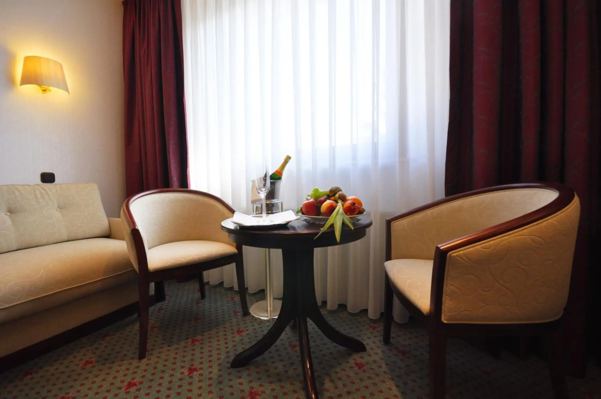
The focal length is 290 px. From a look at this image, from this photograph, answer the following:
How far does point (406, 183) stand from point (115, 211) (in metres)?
2.79

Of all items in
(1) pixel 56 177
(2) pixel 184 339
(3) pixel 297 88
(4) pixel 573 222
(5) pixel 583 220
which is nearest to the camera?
(4) pixel 573 222

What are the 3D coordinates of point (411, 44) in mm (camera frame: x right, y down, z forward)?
(656, -919, 1694)

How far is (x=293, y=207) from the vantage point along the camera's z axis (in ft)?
6.88

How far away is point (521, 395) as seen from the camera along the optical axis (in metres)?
1.15

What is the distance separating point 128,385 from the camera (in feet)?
4.15

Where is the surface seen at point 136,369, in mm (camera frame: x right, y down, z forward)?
(-791, 817, 1376)

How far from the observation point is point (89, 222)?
212 cm

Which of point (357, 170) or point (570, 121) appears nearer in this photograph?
point (570, 121)

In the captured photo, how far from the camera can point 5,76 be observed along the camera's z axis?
2.16 meters

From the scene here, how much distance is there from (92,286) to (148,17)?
96.0 inches

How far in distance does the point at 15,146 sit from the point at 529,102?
3.40 meters

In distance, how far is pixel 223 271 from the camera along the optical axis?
2.48 meters

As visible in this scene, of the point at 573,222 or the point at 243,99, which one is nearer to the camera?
the point at 573,222

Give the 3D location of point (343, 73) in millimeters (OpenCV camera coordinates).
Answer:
(288, -840, 1898)

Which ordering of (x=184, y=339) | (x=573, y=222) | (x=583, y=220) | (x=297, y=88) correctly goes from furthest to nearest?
(x=297, y=88) > (x=184, y=339) > (x=583, y=220) > (x=573, y=222)

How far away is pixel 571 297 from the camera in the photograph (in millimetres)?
1273

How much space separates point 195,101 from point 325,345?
7.12ft

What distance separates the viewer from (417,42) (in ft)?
5.48

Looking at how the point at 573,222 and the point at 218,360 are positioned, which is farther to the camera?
the point at 218,360

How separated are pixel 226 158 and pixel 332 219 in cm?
152

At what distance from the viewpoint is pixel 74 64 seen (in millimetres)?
2547

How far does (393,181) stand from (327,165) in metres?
0.46
